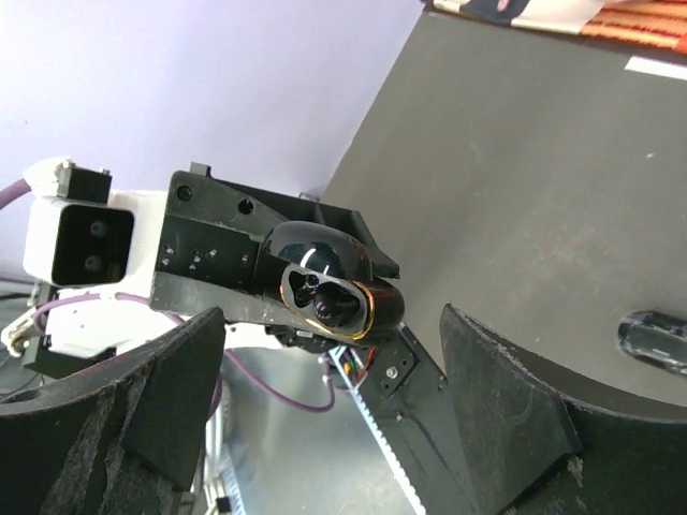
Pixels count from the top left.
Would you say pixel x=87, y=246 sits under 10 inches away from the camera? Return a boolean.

True

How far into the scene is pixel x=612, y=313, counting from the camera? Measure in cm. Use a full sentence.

Along the camera's viewing axis, pixel x=612, y=313 is 35 centimetres out.

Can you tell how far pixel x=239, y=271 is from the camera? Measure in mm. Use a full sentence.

The distance from the camera to pixel x=239, y=271 is 229 millimetres.

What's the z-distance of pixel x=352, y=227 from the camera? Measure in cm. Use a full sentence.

Along the camera's viewing axis, pixel x=352, y=227 is 23 centimetres out.

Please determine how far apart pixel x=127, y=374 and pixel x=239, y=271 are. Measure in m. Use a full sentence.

Pixel x=239, y=271 lies at a distance from pixel x=127, y=374 of about 0.15 metres.

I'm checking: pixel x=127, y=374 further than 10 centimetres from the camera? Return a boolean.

False

